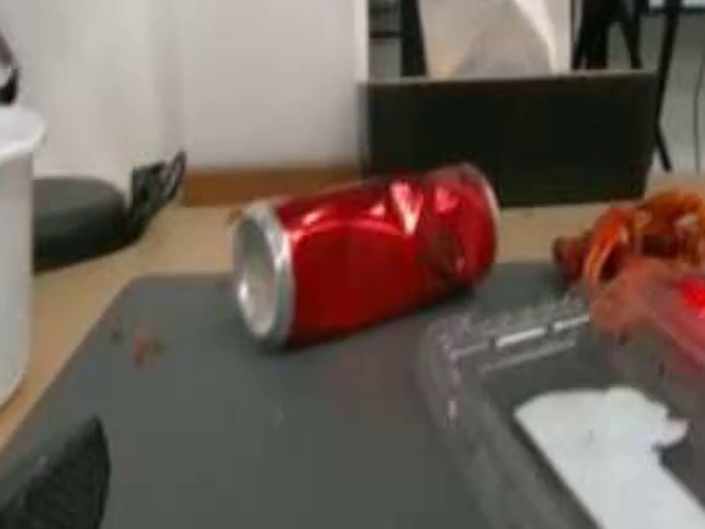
- the can at 344,260 actual length (cm): 14.9
- the can at 344,260 camera range (cm): 42.7
